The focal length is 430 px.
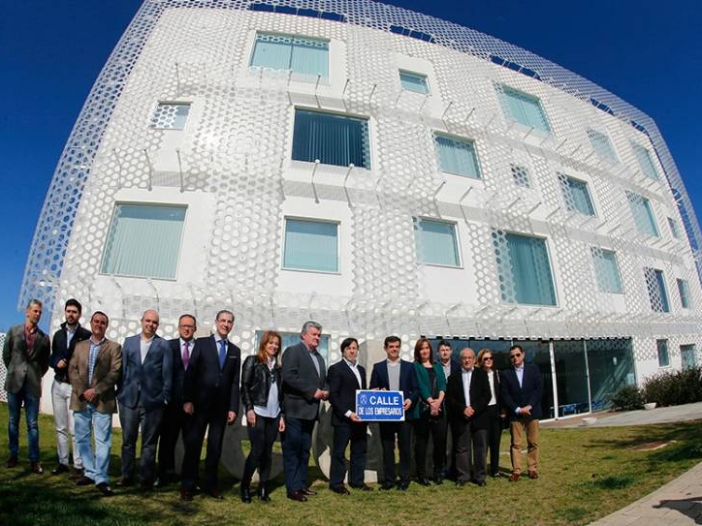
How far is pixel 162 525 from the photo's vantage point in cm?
345

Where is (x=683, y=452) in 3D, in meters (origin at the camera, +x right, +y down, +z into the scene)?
(4.20, 2.41, 5.64)

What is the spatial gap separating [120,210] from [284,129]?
15.3 ft

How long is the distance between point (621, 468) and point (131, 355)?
610cm

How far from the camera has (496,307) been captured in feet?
39.2

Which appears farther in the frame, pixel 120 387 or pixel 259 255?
pixel 259 255

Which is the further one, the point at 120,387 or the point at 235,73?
the point at 235,73

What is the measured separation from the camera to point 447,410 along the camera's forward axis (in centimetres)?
576

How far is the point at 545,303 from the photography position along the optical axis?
13.3 meters

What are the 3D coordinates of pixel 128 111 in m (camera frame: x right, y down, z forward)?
(-5.98, -4.06, 11.39)

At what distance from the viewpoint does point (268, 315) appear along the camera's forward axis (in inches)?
389

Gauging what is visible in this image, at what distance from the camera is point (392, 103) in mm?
13117

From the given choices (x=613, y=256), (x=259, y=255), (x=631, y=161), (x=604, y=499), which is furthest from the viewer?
(x=631, y=161)

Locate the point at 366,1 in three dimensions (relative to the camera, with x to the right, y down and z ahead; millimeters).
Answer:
(542, -9156, 15156)

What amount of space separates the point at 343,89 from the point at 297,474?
10.9m

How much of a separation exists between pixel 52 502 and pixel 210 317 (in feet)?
19.9

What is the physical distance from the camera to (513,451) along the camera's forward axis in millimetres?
5734

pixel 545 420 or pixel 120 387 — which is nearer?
pixel 120 387

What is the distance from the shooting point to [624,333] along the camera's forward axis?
15.1 metres

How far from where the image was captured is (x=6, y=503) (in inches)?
137

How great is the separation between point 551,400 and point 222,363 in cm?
1148

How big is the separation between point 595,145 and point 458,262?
422 inches

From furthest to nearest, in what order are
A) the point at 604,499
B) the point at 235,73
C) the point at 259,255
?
the point at 235,73 > the point at 259,255 > the point at 604,499
